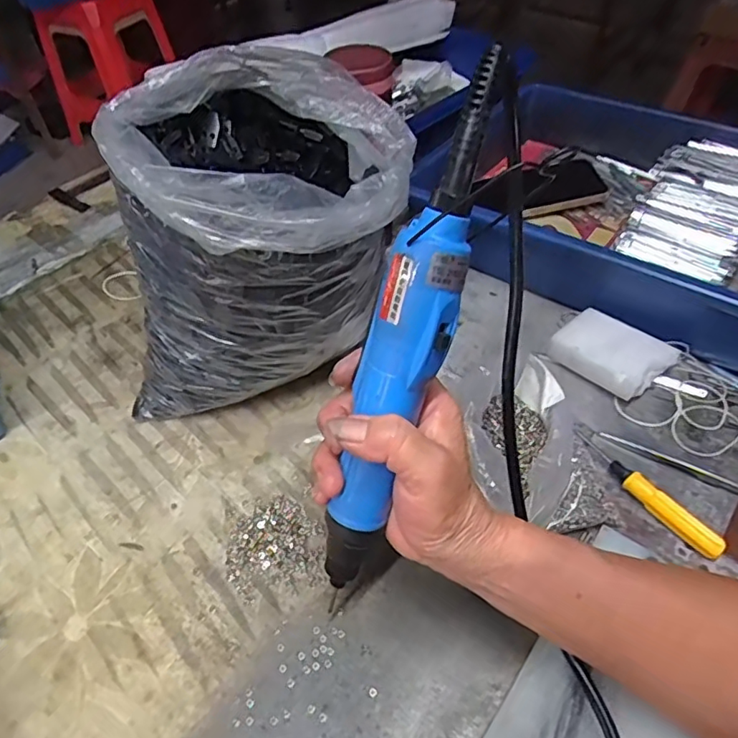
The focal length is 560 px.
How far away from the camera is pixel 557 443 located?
15.22 inches

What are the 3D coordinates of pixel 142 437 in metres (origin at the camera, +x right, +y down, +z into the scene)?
(-0.182, 0.055, 0.450)

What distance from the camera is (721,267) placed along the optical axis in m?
0.473

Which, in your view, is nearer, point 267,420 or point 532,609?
point 532,609

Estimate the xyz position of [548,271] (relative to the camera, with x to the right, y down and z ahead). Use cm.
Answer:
(16.0, -8.7, 49.8)

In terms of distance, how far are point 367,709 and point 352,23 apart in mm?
733

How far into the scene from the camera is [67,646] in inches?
13.66

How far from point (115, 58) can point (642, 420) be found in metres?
1.847

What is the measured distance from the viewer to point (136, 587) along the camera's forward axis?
37.0cm

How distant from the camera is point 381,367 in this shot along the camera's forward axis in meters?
0.262

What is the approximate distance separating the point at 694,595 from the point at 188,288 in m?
0.326

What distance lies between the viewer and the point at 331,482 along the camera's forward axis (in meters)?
0.281

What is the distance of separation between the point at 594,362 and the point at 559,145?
0.367 m

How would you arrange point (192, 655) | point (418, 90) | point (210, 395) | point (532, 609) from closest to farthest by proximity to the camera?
point (532, 609), point (192, 655), point (210, 395), point (418, 90)

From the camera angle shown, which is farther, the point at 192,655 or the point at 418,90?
the point at 418,90

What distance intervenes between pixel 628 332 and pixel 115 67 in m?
1.795

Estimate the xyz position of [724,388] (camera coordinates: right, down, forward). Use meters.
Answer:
(0.279, 0.015, 0.438)

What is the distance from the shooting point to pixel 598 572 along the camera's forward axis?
0.276 metres

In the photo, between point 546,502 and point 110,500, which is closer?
point 546,502

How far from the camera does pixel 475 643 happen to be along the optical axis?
0.334 m

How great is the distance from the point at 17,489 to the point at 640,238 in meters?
0.559

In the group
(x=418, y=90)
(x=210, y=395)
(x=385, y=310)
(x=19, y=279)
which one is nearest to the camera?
(x=385, y=310)

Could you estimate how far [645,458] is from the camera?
15.98 inches
